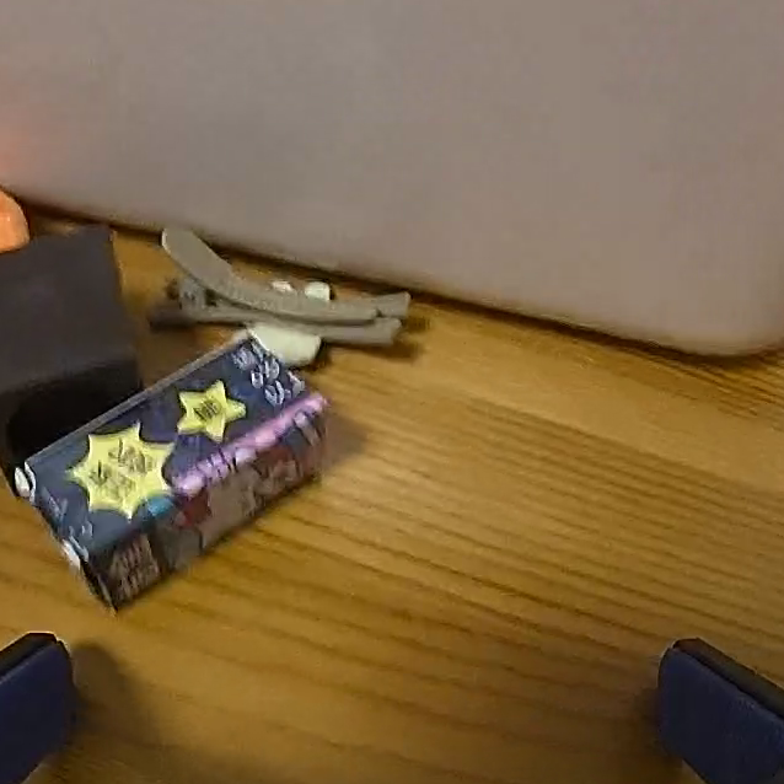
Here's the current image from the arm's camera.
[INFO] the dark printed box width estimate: 1.2 in
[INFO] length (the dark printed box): 2.0 in
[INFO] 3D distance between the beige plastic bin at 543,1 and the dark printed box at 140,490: 4.1 in
